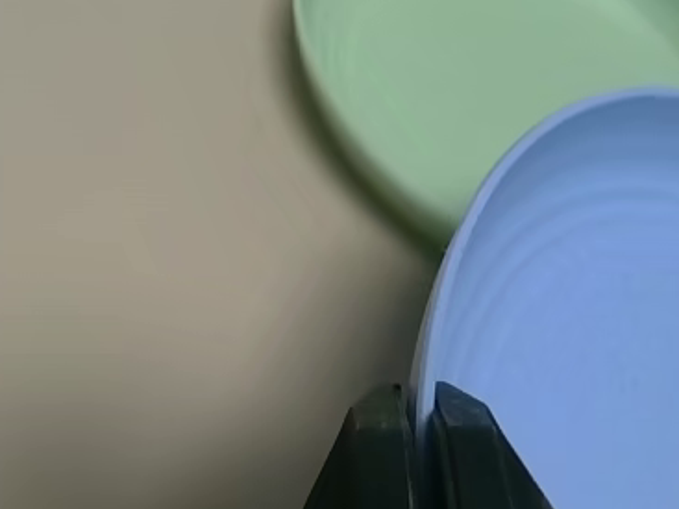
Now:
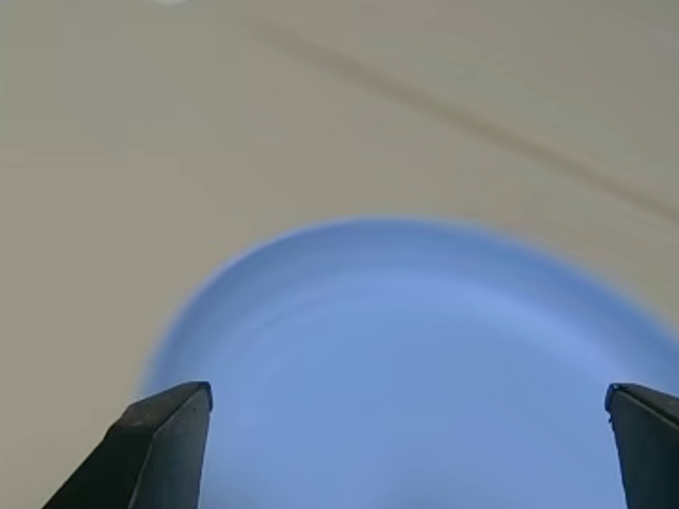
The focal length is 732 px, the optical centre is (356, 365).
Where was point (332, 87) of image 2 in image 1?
out of view
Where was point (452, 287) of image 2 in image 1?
out of view
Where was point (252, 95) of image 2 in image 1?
out of view
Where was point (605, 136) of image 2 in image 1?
out of view
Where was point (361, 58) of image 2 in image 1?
out of view
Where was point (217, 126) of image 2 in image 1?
out of view
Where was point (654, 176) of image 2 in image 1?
out of view
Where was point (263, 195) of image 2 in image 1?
out of view
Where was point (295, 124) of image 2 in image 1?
out of view
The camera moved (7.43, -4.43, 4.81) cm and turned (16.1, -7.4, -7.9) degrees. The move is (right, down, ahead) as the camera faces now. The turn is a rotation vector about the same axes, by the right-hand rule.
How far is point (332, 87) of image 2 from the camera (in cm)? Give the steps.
Same point in image 1: out of view, so can't triangulate
Depth by eye ≈ 38.1 cm
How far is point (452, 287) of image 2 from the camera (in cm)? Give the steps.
Same point in image 1: out of view, so can't triangulate
Depth by eye ≈ 27.6 cm
